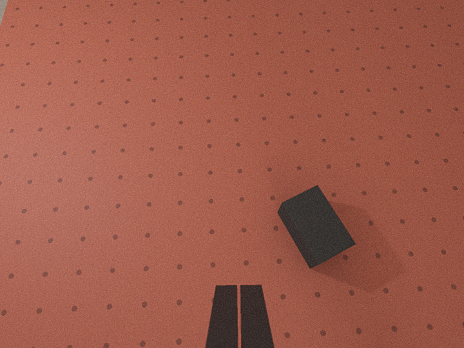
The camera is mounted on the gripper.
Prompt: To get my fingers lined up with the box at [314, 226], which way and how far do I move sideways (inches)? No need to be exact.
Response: right by 3 inches

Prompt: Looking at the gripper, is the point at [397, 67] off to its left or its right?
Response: right

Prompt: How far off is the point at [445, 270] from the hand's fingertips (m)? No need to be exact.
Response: 0.30 metres

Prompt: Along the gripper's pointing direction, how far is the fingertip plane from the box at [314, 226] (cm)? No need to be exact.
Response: 19 centimetres

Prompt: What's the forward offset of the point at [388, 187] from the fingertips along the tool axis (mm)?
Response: 244 millimetres

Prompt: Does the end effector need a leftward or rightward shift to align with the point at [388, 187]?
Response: right

